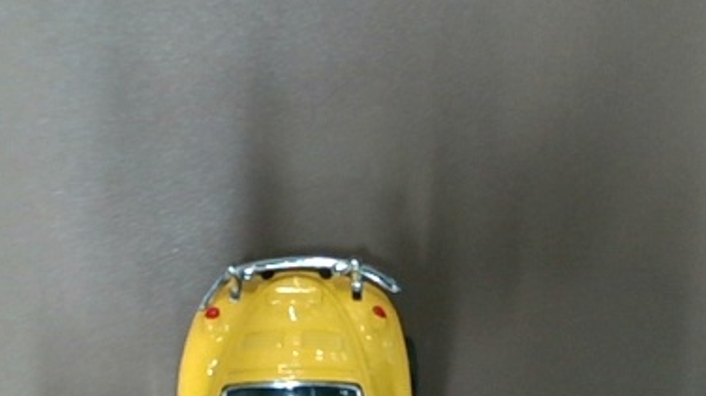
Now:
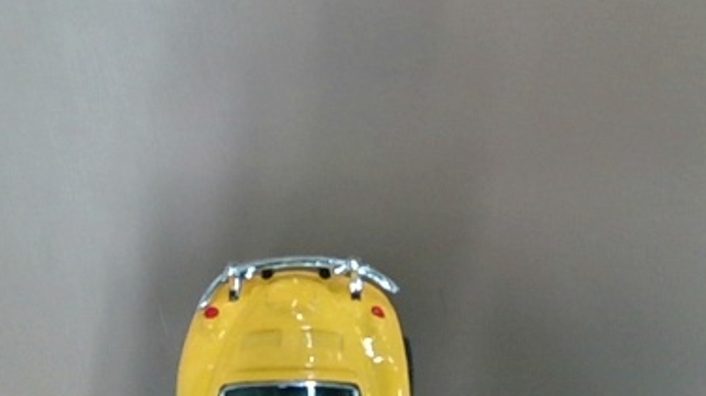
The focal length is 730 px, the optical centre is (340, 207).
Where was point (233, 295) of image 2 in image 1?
moved
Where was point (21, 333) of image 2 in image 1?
out of view
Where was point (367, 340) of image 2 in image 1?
moved
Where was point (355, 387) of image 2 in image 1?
moved
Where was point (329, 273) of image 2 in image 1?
moved
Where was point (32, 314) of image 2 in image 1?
out of view
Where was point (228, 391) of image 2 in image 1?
moved
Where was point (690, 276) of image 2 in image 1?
out of view
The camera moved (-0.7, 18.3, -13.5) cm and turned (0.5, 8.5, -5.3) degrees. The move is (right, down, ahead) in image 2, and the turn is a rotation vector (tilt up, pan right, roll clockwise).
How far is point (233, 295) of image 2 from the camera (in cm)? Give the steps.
Match in image 1: it moved, so can't triangulate
Estimated depth ≈ 14.5 cm
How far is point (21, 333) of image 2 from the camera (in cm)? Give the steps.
Match in image 1: out of view, so can't triangulate
Estimated depth ≈ 29.4 cm
